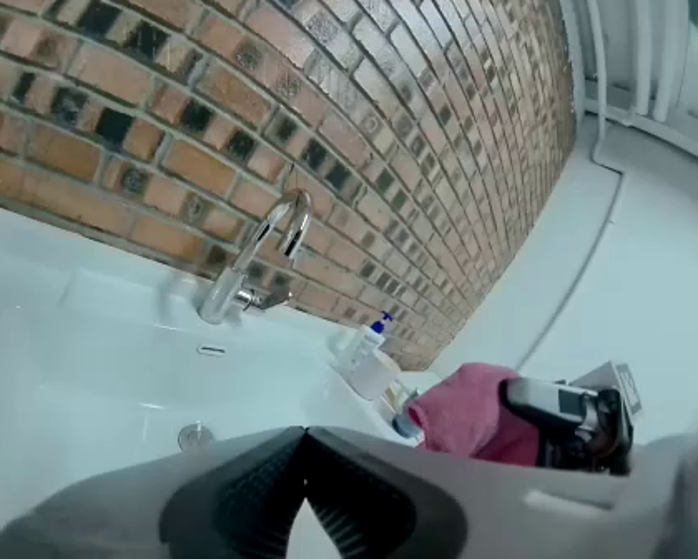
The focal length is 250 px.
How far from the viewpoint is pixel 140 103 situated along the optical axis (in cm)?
23.0

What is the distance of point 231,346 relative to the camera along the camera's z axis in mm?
380

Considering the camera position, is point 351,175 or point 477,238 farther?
point 477,238

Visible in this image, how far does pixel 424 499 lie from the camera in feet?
0.16

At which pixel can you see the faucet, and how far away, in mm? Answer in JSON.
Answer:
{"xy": [225, 295], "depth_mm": 376}

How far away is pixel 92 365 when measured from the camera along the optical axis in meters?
0.19

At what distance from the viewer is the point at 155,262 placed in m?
0.34

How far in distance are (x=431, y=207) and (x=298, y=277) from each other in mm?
428

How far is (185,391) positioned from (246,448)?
30.8 centimetres

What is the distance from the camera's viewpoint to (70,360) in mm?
171

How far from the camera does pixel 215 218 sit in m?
0.38

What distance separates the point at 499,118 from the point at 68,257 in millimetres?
1115

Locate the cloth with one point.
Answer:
[472,415]

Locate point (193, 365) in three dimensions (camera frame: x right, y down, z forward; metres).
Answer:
(-0.225, 0.127, 0.308)

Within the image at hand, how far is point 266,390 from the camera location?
15.30 inches

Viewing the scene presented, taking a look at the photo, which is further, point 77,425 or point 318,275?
point 318,275

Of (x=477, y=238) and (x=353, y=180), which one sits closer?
(x=353, y=180)

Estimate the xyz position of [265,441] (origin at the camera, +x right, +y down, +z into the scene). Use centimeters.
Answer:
(-2.9, 6.0, 7.8)

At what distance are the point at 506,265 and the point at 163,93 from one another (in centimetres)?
157.7
